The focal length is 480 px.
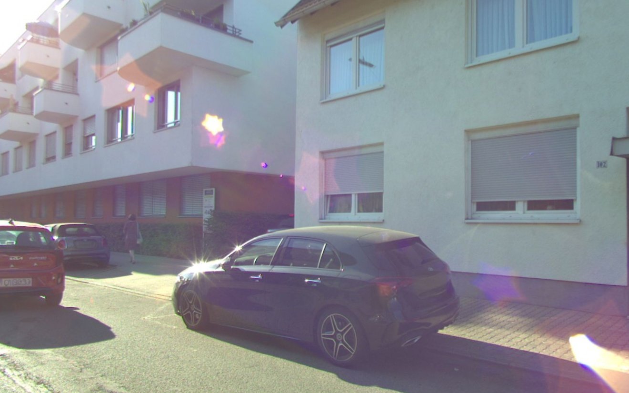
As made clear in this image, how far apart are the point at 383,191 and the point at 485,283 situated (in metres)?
2.90

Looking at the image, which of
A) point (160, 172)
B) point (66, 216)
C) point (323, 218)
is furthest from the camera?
point (66, 216)

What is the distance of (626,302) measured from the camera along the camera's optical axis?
254 inches

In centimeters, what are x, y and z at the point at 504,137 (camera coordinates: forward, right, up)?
(799, 327, 98)

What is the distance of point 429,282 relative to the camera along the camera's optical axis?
5169 millimetres

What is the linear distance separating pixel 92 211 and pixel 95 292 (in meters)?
15.1

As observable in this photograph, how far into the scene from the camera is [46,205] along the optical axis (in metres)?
32.1

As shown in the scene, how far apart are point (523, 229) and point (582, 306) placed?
146 centimetres

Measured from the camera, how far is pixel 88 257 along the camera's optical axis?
1551 cm

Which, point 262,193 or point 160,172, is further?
point 262,193

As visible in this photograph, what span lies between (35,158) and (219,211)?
17.7 meters

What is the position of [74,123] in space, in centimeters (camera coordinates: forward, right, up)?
(2357, -1141, 339)

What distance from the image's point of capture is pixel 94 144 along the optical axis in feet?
72.1

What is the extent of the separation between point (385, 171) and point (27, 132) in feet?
84.5

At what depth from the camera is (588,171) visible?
6902 mm

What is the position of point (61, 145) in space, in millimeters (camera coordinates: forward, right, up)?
(25537, -13041, 2570)

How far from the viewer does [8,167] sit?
33.9 meters

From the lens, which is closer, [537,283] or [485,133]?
[537,283]

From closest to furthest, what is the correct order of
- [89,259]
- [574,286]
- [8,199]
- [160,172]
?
[574,286], [89,259], [160,172], [8,199]

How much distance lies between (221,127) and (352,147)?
23.5 ft

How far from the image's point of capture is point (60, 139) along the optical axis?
25.6 metres

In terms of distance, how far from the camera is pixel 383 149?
983 centimetres

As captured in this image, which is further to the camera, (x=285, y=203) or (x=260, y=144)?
(x=285, y=203)
